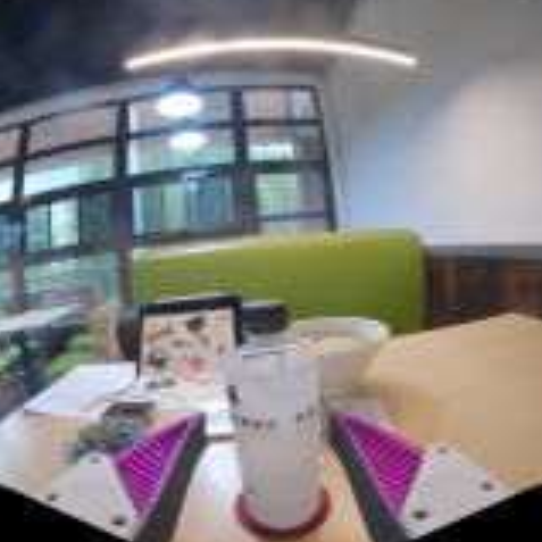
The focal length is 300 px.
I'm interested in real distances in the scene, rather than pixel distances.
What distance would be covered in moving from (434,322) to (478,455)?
116.6 centimetres

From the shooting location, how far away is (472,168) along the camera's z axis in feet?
3.76

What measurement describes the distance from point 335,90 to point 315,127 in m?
0.60

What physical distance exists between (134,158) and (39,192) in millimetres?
1244

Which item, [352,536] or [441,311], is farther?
[441,311]

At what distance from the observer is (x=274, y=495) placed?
0.17m

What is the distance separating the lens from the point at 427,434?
28.6 cm

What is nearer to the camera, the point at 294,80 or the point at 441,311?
the point at 441,311

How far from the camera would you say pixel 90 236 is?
9.112 ft

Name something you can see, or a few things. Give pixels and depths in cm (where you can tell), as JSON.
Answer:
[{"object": "pale bowl", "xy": [339, 345]}, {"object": "clear water bottle", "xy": [277, 417]}, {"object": "counter", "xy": [519, 383]}, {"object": "round red coaster", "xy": [284, 533], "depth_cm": 17.3}]

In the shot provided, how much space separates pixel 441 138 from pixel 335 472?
1.70 metres

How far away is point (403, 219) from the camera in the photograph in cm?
194.1

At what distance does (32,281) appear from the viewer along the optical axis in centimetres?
257.5

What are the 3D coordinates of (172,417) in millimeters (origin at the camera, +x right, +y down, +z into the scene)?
(-153, 221, 399)

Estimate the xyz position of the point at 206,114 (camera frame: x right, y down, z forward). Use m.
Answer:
(-0.732, -1.819, 3.023)

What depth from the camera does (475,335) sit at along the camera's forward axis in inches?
24.61

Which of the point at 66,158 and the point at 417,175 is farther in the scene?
the point at 66,158

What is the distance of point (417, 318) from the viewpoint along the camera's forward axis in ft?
4.24
